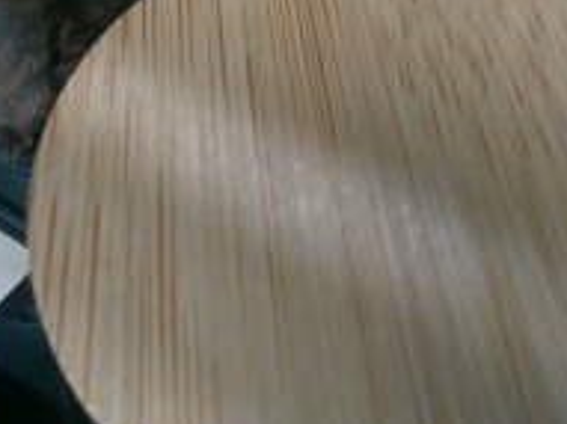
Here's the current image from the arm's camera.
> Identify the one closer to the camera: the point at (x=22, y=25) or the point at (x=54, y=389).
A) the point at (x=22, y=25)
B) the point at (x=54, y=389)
B
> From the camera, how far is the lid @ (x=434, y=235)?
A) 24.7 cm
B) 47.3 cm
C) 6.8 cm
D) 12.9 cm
C
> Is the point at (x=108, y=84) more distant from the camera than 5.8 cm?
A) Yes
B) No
A
